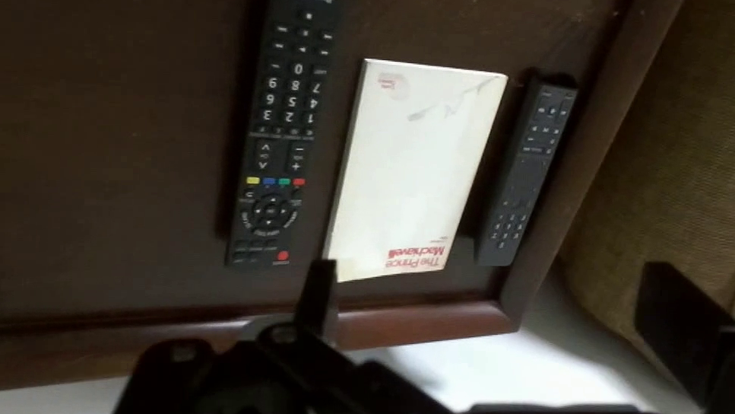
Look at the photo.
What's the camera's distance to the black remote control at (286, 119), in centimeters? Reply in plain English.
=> Seen from the camera, the black remote control at (286, 119) lies at a depth of 35.8 centimeters.
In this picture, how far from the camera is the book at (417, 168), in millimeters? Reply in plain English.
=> Along the camera's viewing axis, the book at (417, 168) is 443 millimeters out.
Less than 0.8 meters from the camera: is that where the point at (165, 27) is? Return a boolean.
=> True
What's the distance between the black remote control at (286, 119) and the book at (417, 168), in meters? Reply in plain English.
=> The black remote control at (286, 119) and the book at (417, 168) are 0.128 meters apart.
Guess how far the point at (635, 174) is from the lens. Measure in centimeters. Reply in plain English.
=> The estimated depth of the point at (635, 174) from the camera is 65.0 centimeters.
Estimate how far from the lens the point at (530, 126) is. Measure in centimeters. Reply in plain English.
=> The point at (530, 126) is at a depth of 45.3 centimeters.
